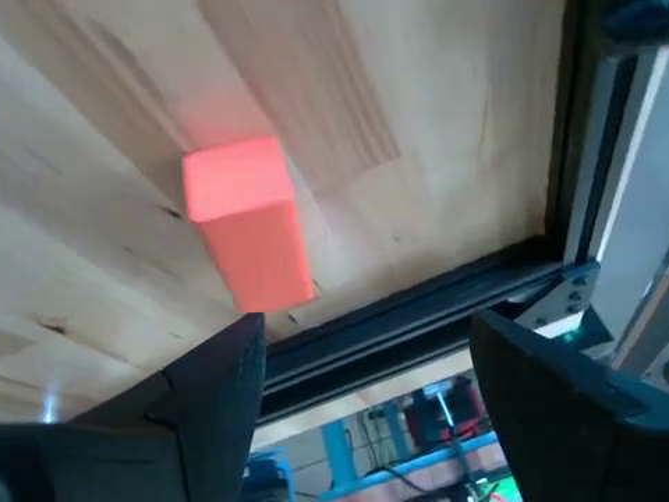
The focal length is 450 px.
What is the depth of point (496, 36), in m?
0.141
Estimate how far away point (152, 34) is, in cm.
11.4
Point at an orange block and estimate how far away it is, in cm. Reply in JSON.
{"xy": [236, 181], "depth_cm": 13.7}
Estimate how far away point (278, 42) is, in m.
0.124
